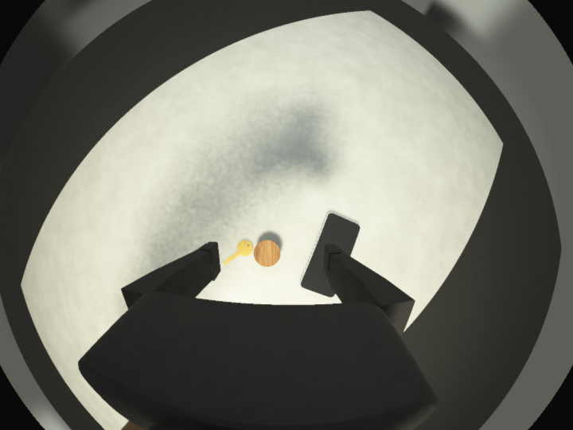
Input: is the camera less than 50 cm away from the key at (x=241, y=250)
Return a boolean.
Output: true
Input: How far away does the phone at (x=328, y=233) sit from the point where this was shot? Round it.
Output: That's 34 cm.
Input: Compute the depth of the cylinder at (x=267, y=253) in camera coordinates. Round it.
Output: I'd estimate 31 cm.
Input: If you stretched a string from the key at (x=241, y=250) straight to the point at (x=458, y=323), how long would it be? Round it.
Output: They're about 164 cm apart.
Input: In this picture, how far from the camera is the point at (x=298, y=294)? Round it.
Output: Around 33 cm.
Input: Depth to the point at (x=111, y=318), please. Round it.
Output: 29 cm or so.
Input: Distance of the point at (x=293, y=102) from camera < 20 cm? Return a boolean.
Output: false
